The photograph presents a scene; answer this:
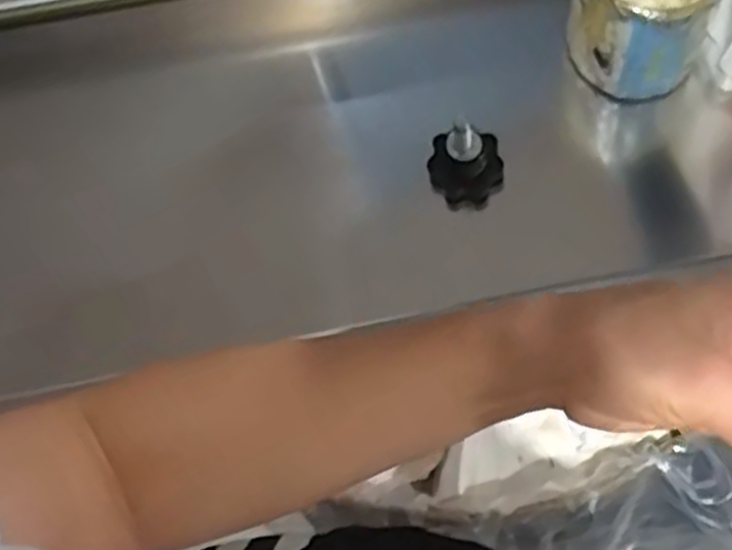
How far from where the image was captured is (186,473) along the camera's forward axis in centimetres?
34.9

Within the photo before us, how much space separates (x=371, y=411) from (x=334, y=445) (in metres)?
0.02

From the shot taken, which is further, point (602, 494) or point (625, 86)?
point (602, 494)

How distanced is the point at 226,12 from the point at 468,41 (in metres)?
0.17

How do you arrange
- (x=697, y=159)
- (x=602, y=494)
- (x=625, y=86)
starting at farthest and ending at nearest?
(x=602, y=494) → (x=697, y=159) → (x=625, y=86)

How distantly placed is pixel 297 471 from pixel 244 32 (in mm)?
376

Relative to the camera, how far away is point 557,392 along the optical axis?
0.30 meters

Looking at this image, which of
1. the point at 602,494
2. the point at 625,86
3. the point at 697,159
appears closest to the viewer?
the point at 625,86

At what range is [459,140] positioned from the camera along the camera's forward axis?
48.7 cm

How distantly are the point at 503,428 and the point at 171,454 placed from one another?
43.0 centimetres

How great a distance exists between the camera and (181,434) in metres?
0.34

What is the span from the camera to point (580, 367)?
290mm

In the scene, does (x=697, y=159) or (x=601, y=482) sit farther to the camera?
(x=601, y=482)

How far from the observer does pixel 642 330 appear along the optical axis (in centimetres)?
27.7

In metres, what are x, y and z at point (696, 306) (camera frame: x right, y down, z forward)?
(0.116, 0.011, 0.272)

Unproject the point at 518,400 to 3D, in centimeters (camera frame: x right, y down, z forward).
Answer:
(6.0, 4.9, 31.2)

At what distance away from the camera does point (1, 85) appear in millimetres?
614

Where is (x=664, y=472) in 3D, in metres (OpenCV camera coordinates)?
(0.245, 0.162, 0.635)

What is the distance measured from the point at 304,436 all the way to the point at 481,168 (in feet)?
0.77

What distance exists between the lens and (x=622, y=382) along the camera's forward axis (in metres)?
0.27

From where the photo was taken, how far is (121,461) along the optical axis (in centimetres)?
34.8

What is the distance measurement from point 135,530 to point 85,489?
0.03 metres
